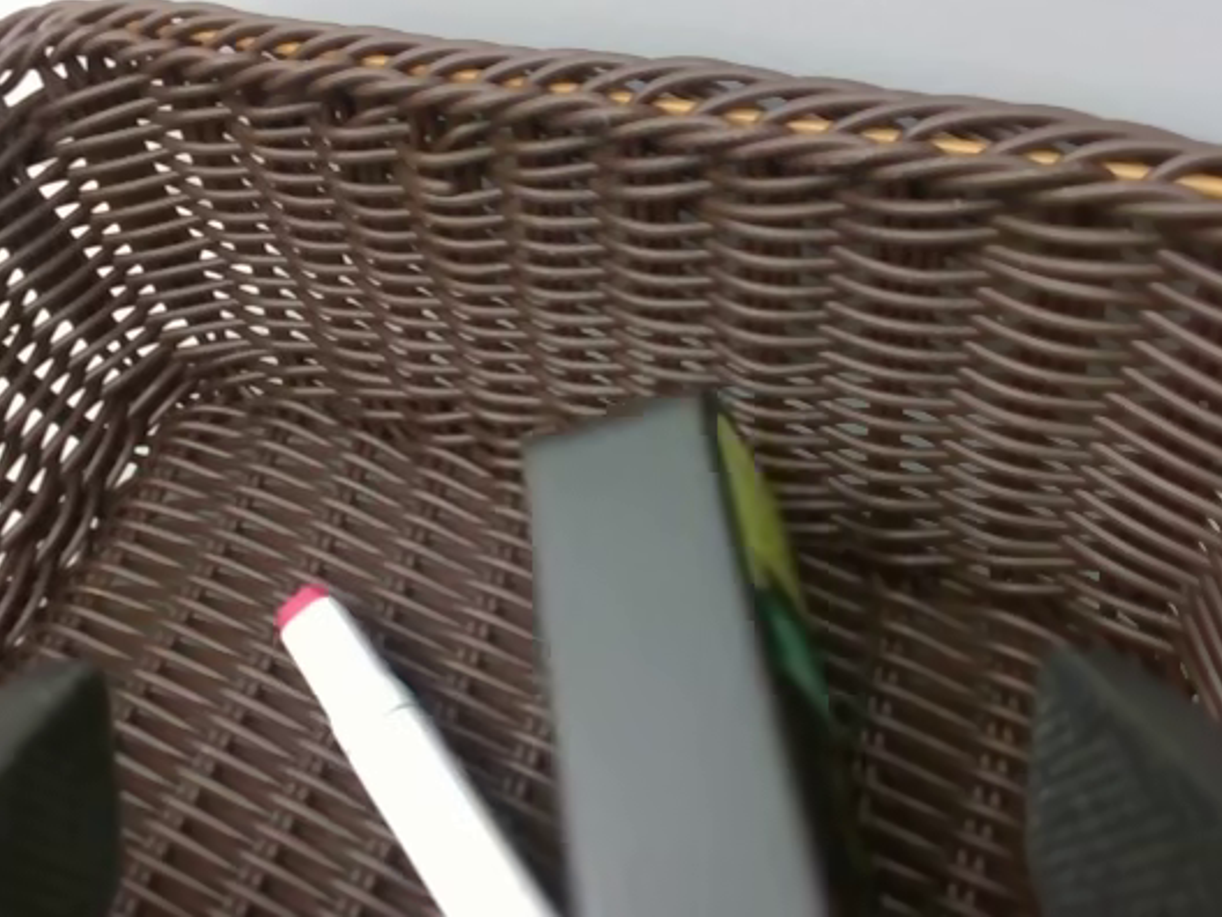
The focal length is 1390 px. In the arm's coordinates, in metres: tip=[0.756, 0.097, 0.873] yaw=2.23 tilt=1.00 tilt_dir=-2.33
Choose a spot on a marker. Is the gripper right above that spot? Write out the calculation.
Marker: at (410, 776)
Where the gripper would land: (693, 915)
Gap right in the picture ≈ -0.056 m
Gap up in the picture ≈ 0.039 m
Picture right, in the arm's axes = (cos(yaw), sin(yaw)) = (cos(2.23), sin(2.23)) = (-0.612, 0.790)
Picture up, in the arm's axes = (-sin(yaw), cos(yaw)) = (-0.790, -0.612)
Move = gap right × picture right + gap up × picture up = -0.056 × (-0.612, 0.790) + 0.039 × (-0.790, -0.612) = (0.003, -0.068) m
New position = tip + move = (0.756, 0.097) + (0.003, -0.068) = (0.759, 0.029) m
Distance to move = √(0.003² + (-0.068)²) = 0.068 m
Lined up (within 0.02 m)? 0.068 ≥ 0.02, so no
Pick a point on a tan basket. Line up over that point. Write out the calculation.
Tan basket: at (195, 309)
Where the gripper would land: (693, 915)
Gap right in the picture ≈ -0.107 m
Gap up in the picture ≈ 0.145 m
Picture right, in the arm's axes = (cos(yaw), sin(yaw)) = (cos(2.23), sin(2.23)) = (-0.612, 0.790)
Picture up, in the arm's axes = (-sin(yaw), cos(yaw)) = (-0.790, -0.612)
Move = gap right × picture right + gap up × picture up = -0.107 × (-0.612, 0.790) + 0.145 × (-0.790, -0.612) = (-0.049, -0.173) m
New position = tip + move = (0.756, 0.097) + (-0.049, -0.173) = (0.707, -0.076) m
Distance to move = √((-0.049)² + (-0.173)²) = 0.180 m
Lined up before the move (within 0.02 m)? 0.180 ≥ 0.02, so no
